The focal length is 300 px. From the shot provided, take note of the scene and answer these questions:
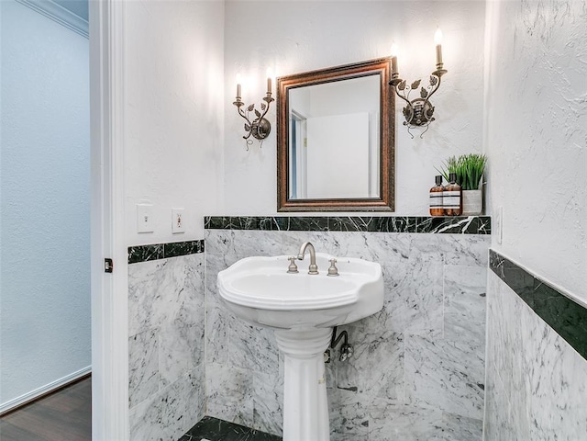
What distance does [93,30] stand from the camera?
4.02 feet

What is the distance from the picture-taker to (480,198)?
123cm

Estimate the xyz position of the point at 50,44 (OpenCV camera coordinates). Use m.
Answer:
(-1.59, -1.15, 1.99)

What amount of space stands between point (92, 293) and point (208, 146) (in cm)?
95

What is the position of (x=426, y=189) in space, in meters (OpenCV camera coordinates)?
(0.61, -0.14, 1.39)

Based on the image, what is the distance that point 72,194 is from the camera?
2139 millimetres

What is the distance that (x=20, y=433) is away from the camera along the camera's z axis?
1615 mm

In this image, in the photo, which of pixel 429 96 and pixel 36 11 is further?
pixel 36 11

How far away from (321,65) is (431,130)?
0.66 meters

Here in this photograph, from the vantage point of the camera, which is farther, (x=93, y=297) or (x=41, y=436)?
(x=41, y=436)

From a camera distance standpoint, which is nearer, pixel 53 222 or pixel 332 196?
pixel 332 196

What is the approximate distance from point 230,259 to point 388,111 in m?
1.12

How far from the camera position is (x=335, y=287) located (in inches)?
51.9

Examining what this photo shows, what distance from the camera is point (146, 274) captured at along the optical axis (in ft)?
4.46

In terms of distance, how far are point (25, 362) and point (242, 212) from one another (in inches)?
64.7

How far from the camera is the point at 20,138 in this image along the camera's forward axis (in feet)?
6.10

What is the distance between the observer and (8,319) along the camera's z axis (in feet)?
5.91

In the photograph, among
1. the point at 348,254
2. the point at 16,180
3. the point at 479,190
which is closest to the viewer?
the point at 479,190

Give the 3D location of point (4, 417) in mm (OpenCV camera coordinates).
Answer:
(-1655, 1125, 1734)

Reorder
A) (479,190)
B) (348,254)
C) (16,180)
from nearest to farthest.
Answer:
(479,190), (348,254), (16,180)

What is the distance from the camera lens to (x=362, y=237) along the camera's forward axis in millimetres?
1443

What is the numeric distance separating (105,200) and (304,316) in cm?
92

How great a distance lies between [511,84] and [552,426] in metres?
0.86
